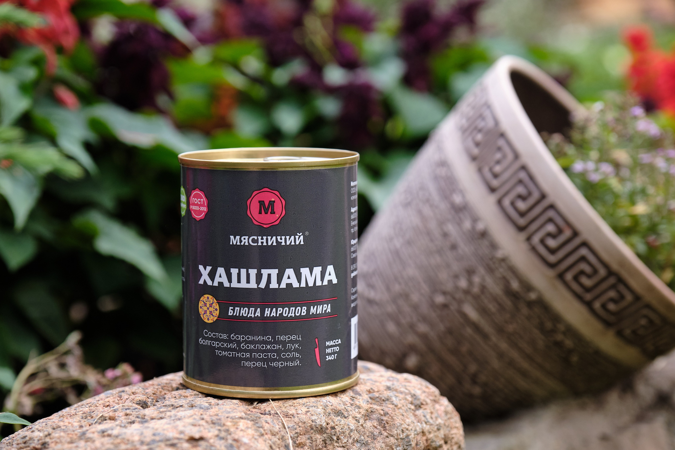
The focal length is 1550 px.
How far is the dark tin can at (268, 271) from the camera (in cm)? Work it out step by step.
Endpoints: (268, 147), (268, 397)
Actual size ≈ 10.7 cm
Apparent size = 397 − 147 = 250 px
Depth = focal length × actual size / apparent size = 1550 × 10.7 / 250 = 66.3 cm
